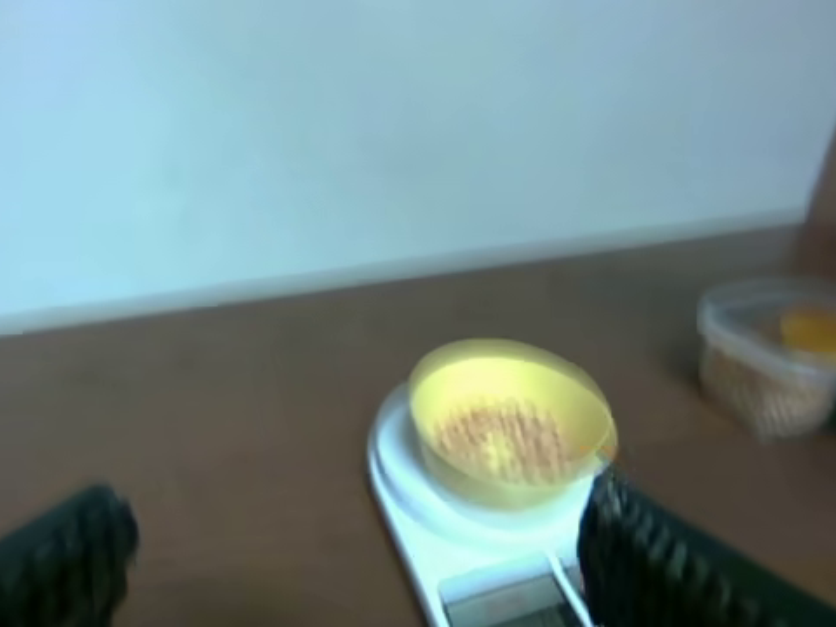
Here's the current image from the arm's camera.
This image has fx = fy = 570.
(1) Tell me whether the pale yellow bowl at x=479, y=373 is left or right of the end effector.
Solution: right
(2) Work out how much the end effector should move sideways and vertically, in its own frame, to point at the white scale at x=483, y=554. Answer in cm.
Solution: right 6.9 centimeters, down 18.8 centimeters
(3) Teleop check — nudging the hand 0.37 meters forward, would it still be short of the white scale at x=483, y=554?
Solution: no
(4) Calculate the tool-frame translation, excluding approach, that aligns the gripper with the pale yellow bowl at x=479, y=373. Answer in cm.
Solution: right 8.1 centimeters, down 13.4 centimeters
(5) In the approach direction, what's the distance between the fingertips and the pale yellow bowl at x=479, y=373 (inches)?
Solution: 10.2 inches
